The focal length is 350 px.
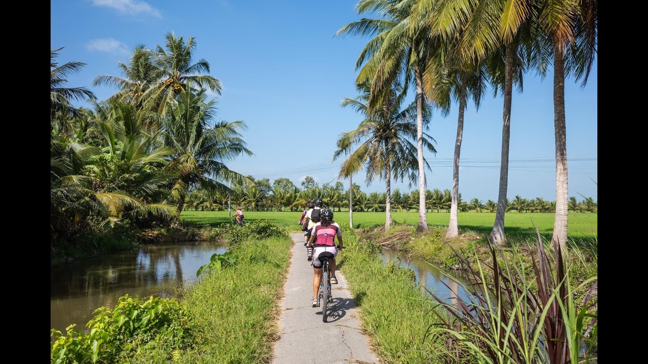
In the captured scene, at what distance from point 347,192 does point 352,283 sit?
2363 inches

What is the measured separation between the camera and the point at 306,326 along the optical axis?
4926mm

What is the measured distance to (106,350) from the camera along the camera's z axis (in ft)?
12.3

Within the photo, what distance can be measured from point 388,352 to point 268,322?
1920 millimetres

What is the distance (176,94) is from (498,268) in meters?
27.0

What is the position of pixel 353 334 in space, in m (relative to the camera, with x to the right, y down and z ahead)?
(0.39, 2.00, 4.61)

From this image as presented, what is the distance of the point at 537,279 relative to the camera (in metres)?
2.26

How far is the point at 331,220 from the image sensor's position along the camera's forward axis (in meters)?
5.58

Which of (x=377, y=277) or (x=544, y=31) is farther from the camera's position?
(x=544, y=31)

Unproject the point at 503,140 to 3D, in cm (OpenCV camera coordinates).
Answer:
(621, -144, 1215)

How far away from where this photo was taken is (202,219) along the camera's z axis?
29875 mm

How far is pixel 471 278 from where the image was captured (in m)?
10.1

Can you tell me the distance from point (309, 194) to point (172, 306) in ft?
173

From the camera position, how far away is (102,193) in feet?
45.4

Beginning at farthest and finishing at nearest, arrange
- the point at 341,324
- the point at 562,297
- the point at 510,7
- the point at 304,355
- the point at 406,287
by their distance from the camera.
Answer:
the point at 510,7 > the point at 406,287 > the point at 341,324 > the point at 304,355 > the point at 562,297

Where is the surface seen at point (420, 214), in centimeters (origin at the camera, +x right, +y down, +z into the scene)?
(465, 157, 1694)

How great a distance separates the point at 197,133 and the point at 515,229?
802 inches

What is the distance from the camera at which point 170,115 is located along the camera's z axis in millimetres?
23469

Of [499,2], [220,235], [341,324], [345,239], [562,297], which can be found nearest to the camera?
[562,297]

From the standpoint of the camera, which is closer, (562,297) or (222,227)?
(562,297)

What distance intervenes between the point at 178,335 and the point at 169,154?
59.7 feet

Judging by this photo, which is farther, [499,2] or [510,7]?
[499,2]

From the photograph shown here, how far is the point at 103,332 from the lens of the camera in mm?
3654
